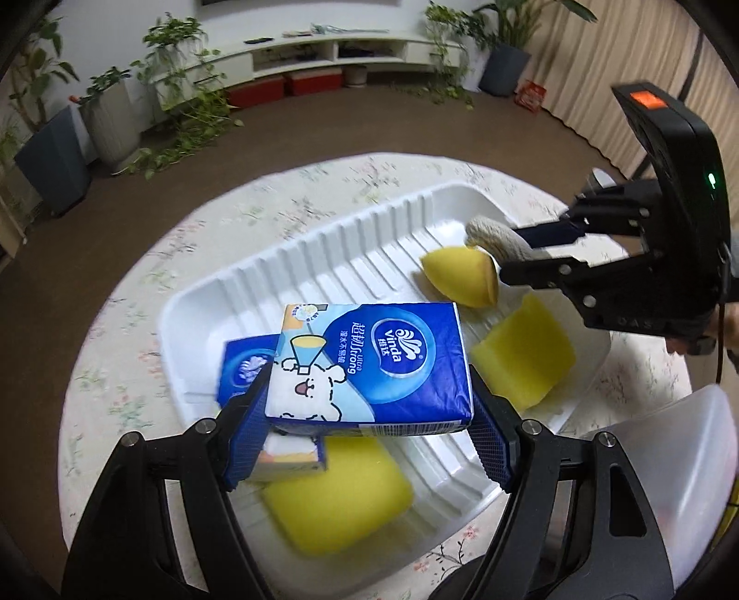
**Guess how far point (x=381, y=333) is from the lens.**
It's roughly 10.7 centimetres from the lens.

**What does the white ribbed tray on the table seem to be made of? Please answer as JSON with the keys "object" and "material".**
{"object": "white ribbed tray", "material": "plastic"}

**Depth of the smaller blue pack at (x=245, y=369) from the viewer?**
13.2 centimetres from the camera.

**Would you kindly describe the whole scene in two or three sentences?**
A round table with a floral cloth holds a ribbed white tray containing yellow sponge-like blocks, a yellow rounded object and blue packaging. One black gripper holds a blue and white pack above the tray, while another black gripper reaches in from the right. Behind the table are a brown floor, a low white cabinet, several potted plants and beige curtains.

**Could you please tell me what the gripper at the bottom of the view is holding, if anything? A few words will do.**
A blue Vinda tissue pack

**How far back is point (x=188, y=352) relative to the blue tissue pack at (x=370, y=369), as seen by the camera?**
5.2 centimetres.

